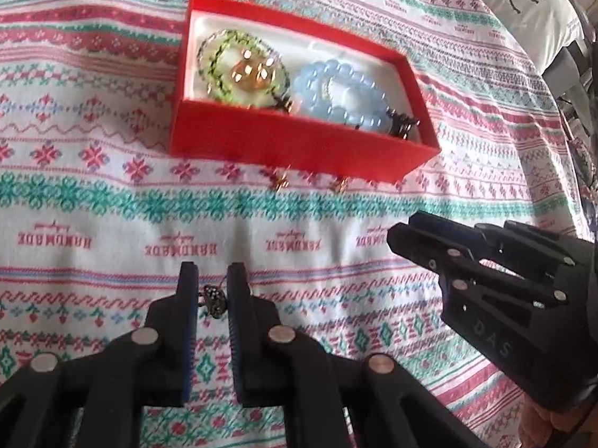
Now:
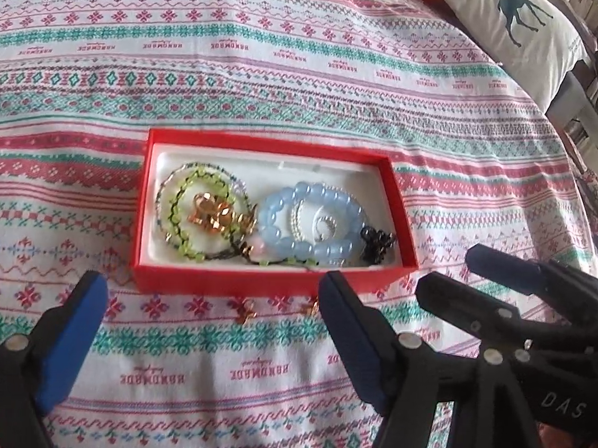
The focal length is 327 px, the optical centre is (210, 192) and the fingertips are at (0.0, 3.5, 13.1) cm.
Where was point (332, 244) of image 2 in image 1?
[364, 116]
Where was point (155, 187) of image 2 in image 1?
[196, 44]
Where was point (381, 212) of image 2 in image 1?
[400, 102]
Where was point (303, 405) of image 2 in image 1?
[336, 287]
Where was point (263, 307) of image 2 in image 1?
[294, 178]
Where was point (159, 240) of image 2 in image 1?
[200, 90]
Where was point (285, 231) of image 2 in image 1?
[320, 98]
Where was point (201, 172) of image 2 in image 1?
[239, 37]
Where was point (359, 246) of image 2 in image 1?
[386, 123]
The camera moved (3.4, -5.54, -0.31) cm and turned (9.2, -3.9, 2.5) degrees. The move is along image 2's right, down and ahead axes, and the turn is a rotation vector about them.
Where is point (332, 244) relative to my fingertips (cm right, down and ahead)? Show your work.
Match in image 1: (364, 116)
Lens distortion: too large to triangulate
Depth ~ 19.0 cm
Right of the camera ~ 7.5 cm
Down from the camera ~ 3.3 cm
From the fingertips = (right, down, depth) - fingertips = (7.5, 3.3, 19.0) - (0.0, 3.5, 13.1) = (7.5, -0.2, 5.9) cm
Is that point where the fingertips would close? no
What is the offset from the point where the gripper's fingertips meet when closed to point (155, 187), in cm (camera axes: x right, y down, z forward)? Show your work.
Match in image 1: (196, 44)
Lens distortion: too large to triangulate
Depth ~ 19.6 cm
Right of the camera = (x - centre x) * depth / focal length = (155 - 210) * 19.6 / 327 = -3.3 cm
Down from the camera = (y - centre y) * depth / focal length = (187 - 192) * 19.6 / 327 = -0.3 cm
From the fingertips = (right, down, depth) - fingertips = (-3.3, -0.3, 19.6) - (0.0, 3.5, 13.1) = (-3.3, -3.8, 6.5) cm
Is that point where the fingertips would close? no
